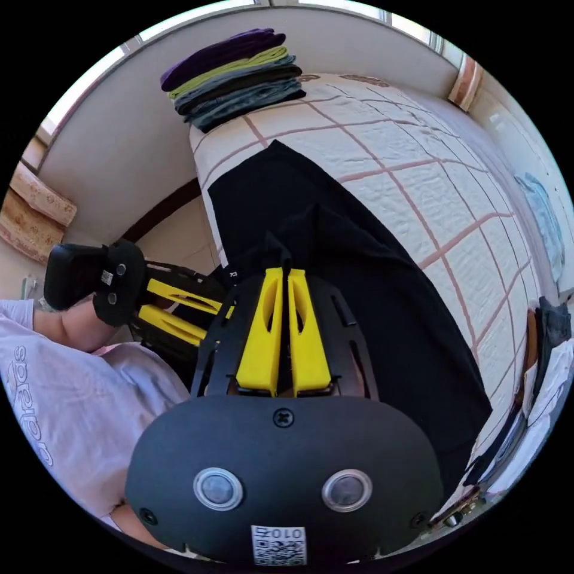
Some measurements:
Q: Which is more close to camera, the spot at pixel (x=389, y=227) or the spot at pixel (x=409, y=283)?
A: The spot at pixel (x=409, y=283) sits closer.
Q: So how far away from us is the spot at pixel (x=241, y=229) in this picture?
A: Its depth is about 30.1 cm.
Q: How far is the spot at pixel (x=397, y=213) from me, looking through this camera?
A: I'd say 26.5 cm.
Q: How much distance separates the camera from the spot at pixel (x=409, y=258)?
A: About 24.3 cm.
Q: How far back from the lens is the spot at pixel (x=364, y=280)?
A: The camera is 25.1 cm from the spot at pixel (x=364, y=280).
